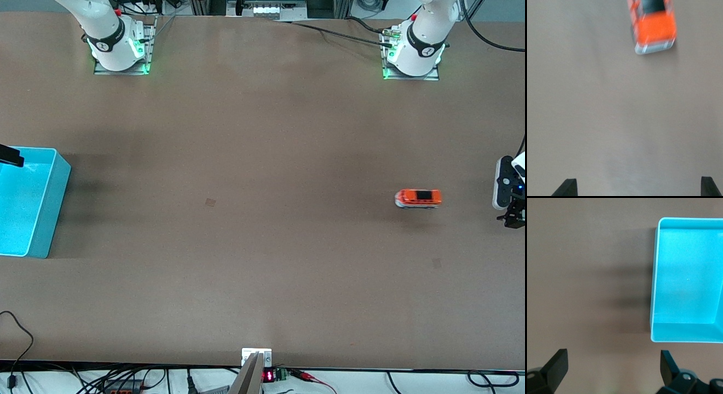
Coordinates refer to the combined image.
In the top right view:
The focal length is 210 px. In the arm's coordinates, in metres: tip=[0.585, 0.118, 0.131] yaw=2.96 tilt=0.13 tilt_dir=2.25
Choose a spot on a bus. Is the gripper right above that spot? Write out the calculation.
Bus: at (649, 9)
Spot straight below the gripper: (636, 129)
Offset right in the picture ≈ 0.018 m
Offset up in the picture ≈ 0.152 m
Picture right, in the arm's axes = (cos(yaw), sin(yaw)) = (cos(2.96), sin(2.96)) = (-0.984, 0.181)
Picture up, in the arm's axes = (-sin(yaw), cos(yaw)) = (-0.181, -0.984)
Move = offset right × picture right + offset up × picture up = 0.018 × (-0.984, 0.181) + 0.152 × (-0.181, -0.984) = (-0.045, -0.146) m
Goal = tip + move = (0.585, 0.118) + (-0.045, -0.146) = (0.540, -0.028) m
Distance to move = √((-0.045)² + (-0.146)²) = 0.153 m
Lined up (within 0.02 m)? 0.153 ≥ 0.02, so no
